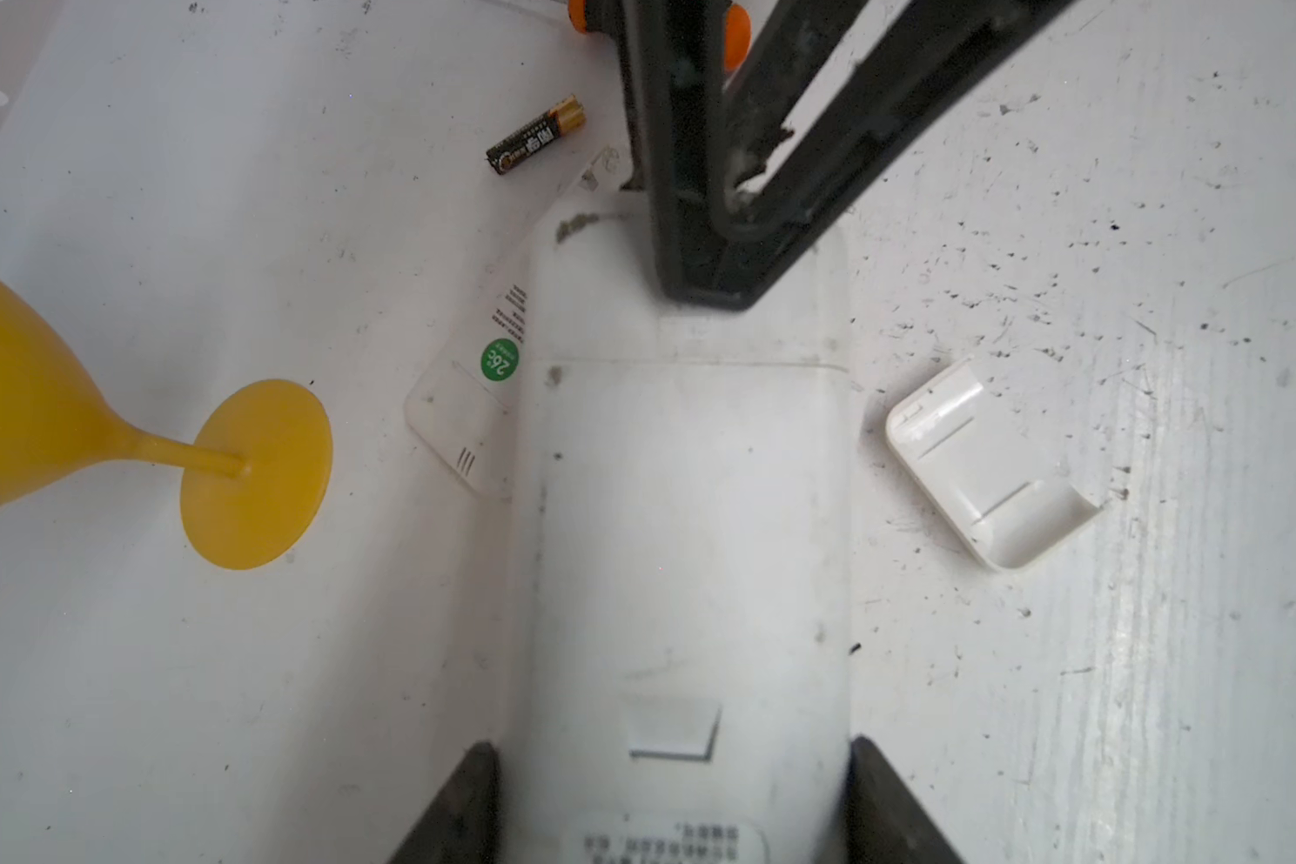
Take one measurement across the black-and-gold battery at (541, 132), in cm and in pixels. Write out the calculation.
Actual size ≈ 4.4 cm
Edges: (488, 164), (582, 108)
Apparent size = √((582 − 488)² + (164 − 108)²) = 109 px
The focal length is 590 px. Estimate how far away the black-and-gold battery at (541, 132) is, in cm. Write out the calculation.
Depth = focal length × actual size ÷ apparent size = 590 × 4.4 ÷ 109 = 23.8 cm
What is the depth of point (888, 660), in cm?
17.3
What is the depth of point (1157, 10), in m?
0.198
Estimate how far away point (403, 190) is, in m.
0.262
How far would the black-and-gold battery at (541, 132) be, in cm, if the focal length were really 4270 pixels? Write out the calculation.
Depth = focal length × actual size ÷ apparent size = 4270 × 4.4 ÷ 109 = 172.4 cm
